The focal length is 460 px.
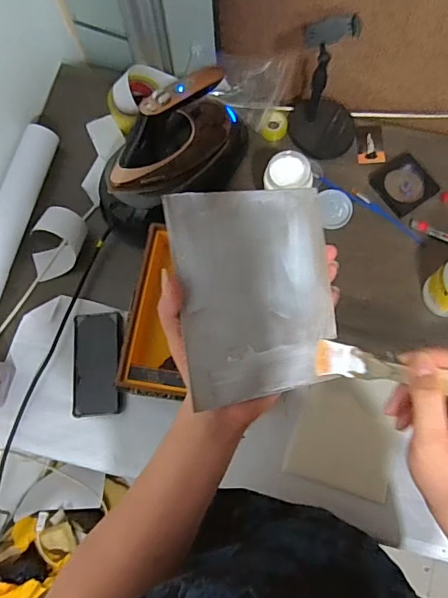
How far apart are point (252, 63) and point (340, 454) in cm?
76.6

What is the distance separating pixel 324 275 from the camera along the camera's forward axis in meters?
0.394

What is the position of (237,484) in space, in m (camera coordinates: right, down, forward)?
(0.021, 0.284, 0.714)

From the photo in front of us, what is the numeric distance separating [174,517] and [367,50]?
0.769 m

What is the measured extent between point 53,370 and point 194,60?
58.7 cm

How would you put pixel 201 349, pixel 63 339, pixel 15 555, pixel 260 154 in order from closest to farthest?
pixel 201 349
pixel 63 339
pixel 260 154
pixel 15 555

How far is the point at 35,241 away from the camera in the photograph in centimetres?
83.8

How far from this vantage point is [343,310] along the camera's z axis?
784 mm

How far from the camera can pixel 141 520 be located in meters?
0.369

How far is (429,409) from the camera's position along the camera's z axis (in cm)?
30.0

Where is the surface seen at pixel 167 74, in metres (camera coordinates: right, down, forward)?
(-0.104, -0.417, 0.873)

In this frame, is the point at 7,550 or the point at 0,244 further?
the point at 7,550

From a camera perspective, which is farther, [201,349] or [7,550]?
[7,550]

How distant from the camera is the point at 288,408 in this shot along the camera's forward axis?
2.444 feet

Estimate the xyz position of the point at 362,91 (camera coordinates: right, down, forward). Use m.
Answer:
(0.260, -0.387, 0.852)

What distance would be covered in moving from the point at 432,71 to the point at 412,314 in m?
0.409

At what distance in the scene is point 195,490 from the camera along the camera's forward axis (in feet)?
1.236

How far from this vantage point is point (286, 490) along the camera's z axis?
28.38 inches

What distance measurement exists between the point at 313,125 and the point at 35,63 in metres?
0.525

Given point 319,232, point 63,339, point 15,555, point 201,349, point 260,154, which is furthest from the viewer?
point 15,555

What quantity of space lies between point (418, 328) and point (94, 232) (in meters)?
0.577

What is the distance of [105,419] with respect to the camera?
75.8 cm

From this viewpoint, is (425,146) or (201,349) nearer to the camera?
(201,349)
